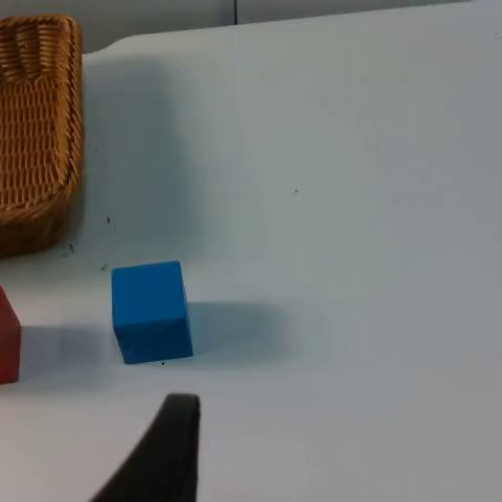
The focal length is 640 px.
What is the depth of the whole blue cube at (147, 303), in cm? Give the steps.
True span: about 6.9 cm
Edge pixels: (143, 265), (155, 360)
Span in the image = sqrt((155 - 143)^2 + (360 - 265)^2) = 96 px
Depth = focal length * true span / span in the image = 640 * 6.9 / 96 = 46.0 cm
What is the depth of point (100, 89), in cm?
68.2
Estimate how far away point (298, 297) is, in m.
0.491
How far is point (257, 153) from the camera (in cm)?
60.4
